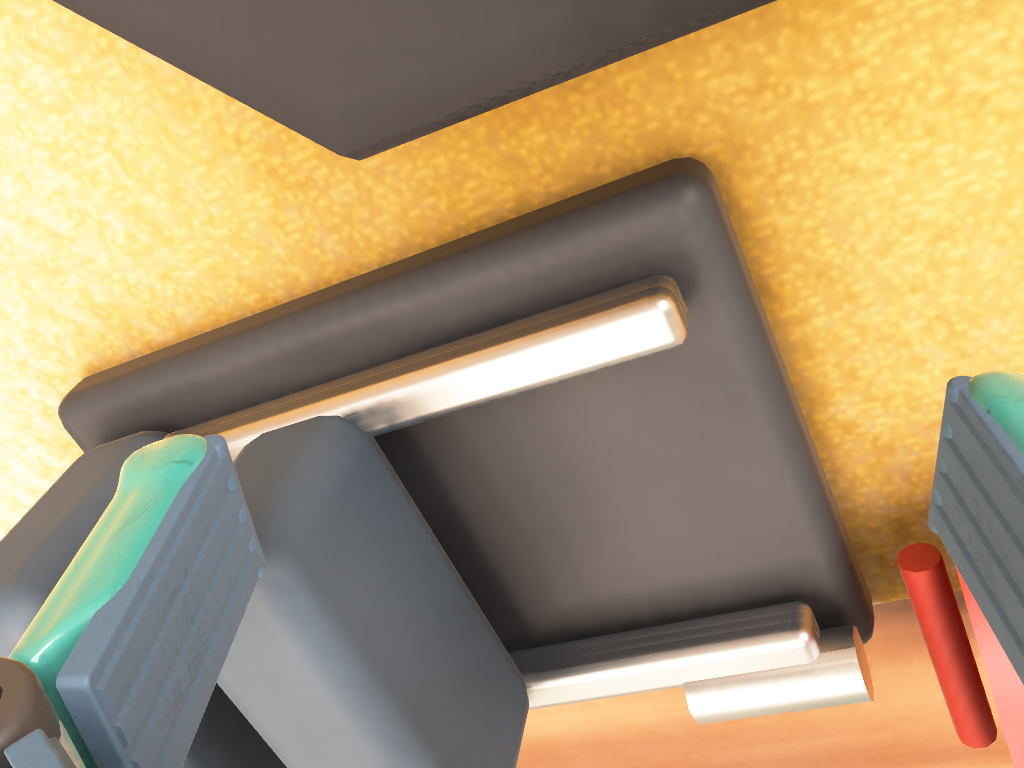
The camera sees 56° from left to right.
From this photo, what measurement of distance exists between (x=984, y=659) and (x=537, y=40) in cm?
12.8

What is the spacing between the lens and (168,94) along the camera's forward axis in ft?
0.617

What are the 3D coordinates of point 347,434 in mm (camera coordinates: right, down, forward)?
(-31, 10, 183)

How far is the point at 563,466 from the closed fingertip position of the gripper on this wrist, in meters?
0.066

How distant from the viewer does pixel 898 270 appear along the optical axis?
0.179m

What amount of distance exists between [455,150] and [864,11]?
0.075m

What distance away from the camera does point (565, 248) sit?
0.174 metres

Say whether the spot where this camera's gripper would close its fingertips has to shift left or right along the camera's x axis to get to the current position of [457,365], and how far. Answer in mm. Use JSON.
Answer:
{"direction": "left", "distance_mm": 20}

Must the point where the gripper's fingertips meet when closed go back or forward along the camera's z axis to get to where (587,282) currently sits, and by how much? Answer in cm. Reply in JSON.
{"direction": "forward", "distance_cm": 4.2}

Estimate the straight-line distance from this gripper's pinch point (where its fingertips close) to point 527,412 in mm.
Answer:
61

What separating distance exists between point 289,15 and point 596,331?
7.1 centimetres

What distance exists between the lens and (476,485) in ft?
0.685

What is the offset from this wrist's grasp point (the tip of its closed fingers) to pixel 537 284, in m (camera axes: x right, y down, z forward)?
(-0.005, -0.031, 0.044)

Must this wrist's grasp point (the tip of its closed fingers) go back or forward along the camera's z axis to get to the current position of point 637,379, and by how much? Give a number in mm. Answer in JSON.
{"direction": "forward", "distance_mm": 51}

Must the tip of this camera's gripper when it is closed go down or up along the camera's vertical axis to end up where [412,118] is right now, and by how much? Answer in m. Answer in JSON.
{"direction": "up", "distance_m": 0.050}

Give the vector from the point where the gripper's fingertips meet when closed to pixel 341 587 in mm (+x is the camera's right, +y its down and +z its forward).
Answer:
(-39, 23, 31)

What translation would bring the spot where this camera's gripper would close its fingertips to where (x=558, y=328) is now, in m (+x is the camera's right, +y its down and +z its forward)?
(-0.002, -0.022, 0.034)

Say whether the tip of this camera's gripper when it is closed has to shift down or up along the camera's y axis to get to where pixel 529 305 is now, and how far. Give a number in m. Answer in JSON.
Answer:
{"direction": "up", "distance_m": 0.028}

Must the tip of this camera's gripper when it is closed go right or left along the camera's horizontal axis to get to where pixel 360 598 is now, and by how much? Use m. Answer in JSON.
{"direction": "left", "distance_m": 0.037}

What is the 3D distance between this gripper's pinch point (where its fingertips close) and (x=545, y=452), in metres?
0.065
